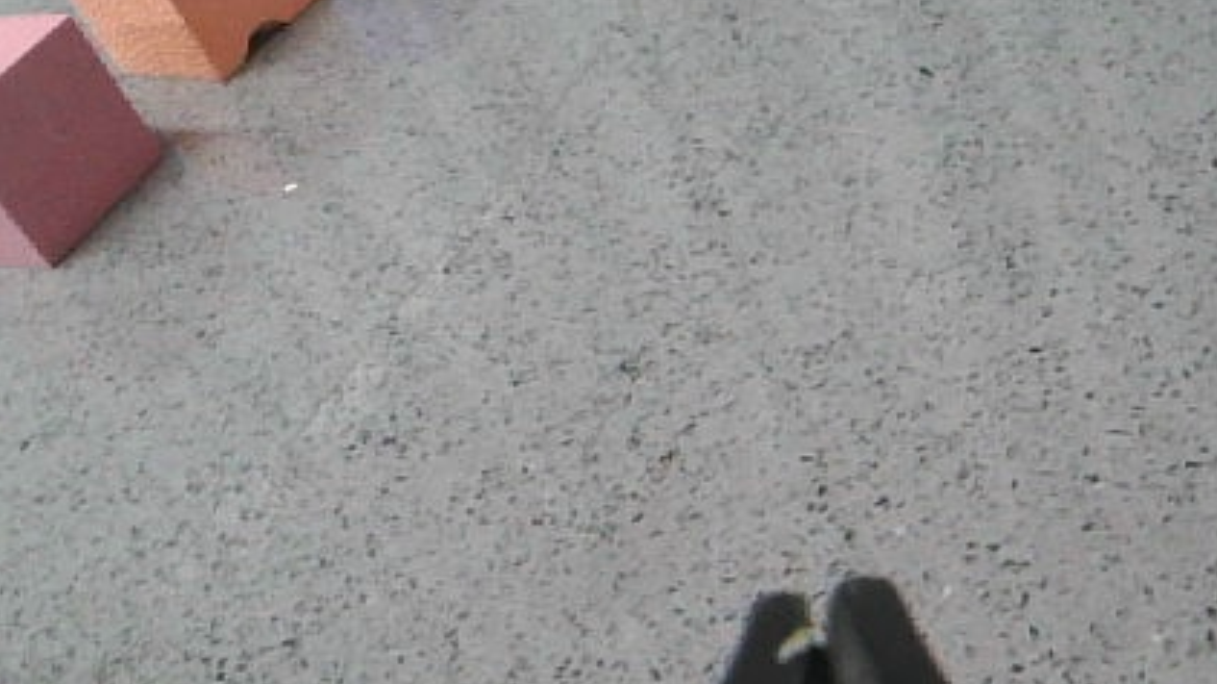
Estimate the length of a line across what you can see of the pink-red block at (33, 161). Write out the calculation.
Actual size ≈ 8.0 cm
Opposite edges: (33, 15), (33, 264)
Apparent size = 264 − 15 = 249 px
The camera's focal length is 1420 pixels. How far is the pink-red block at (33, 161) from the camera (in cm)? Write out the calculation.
Depth = focal length × actual size / apparent size = 1420 × 8.0 / 249 = 45.6 cm
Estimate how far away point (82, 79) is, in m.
0.468
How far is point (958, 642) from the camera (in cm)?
28.0
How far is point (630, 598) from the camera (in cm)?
30.8
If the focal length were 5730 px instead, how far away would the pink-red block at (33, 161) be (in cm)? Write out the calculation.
Depth = focal length × actual size / apparent size = 5730 × 8.0 / 249 = 184.1 cm
